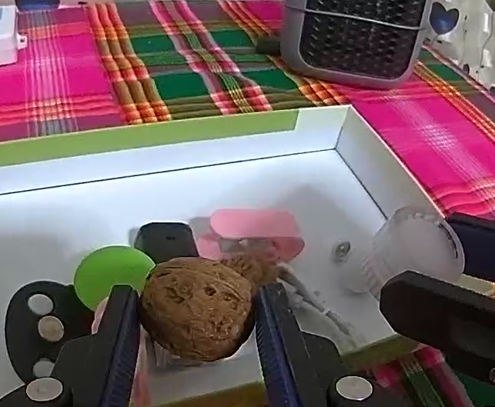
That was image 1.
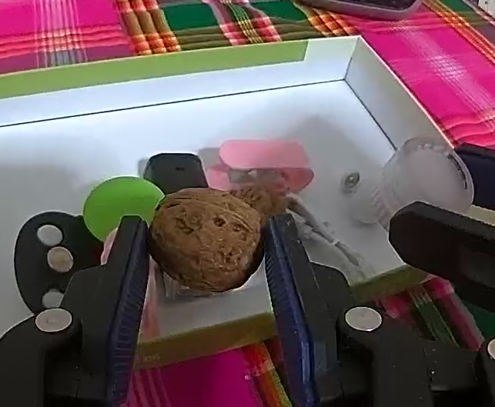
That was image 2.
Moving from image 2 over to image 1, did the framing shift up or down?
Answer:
up
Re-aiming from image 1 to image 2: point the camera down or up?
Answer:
down
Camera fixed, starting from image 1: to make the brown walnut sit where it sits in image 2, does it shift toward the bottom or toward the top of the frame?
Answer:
toward the top
